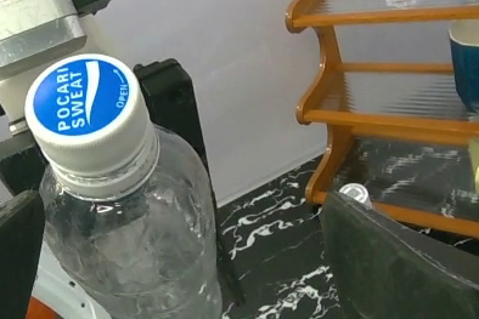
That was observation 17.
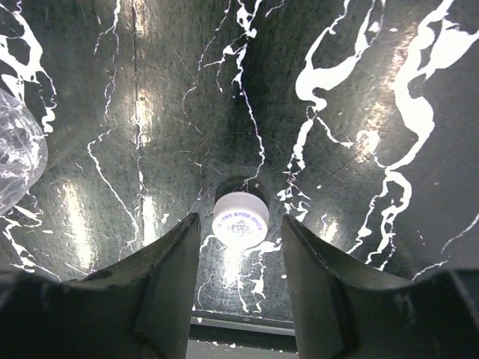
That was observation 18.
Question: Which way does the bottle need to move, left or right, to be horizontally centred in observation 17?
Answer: right

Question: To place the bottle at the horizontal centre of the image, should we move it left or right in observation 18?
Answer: right

